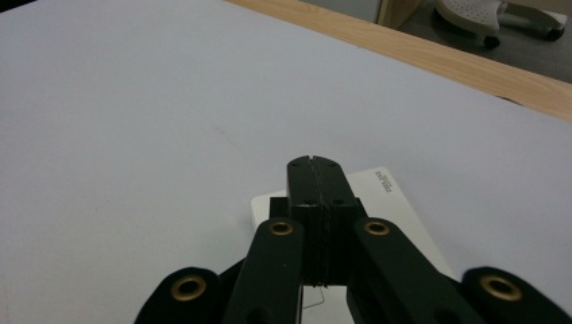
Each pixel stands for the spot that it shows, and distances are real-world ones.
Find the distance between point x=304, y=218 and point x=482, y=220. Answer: Approx. 15.6 centimetres
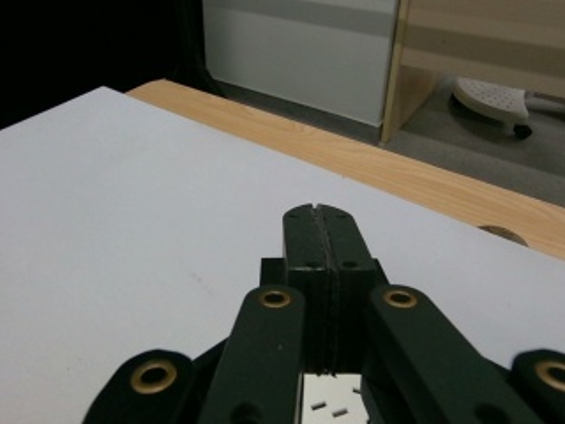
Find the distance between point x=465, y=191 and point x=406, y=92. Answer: Approx. 128.4 centimetres
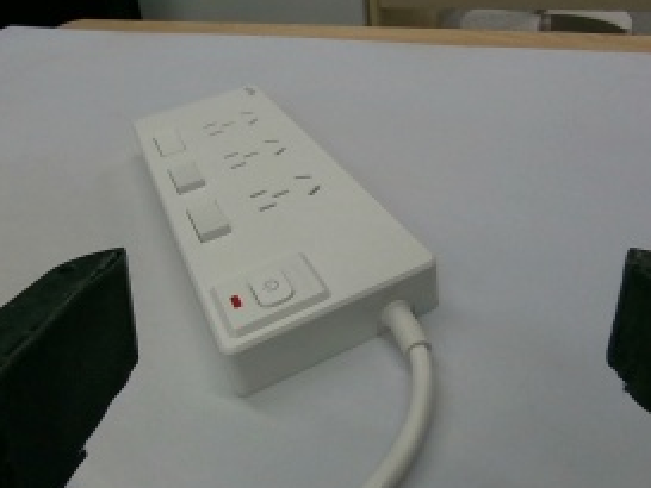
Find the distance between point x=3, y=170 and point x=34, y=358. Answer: Approx. 34.7 centimetres
